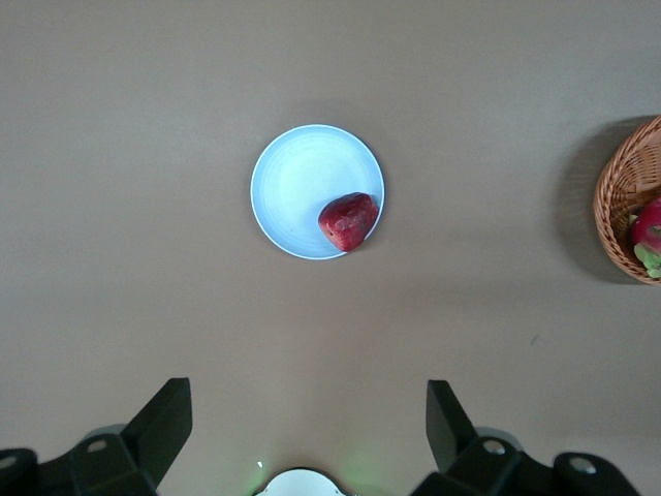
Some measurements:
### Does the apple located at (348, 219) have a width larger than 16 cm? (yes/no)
no

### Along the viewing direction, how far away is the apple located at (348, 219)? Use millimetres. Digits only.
558

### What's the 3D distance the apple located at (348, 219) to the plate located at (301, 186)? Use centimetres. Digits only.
10.3

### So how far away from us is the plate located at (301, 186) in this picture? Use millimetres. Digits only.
609

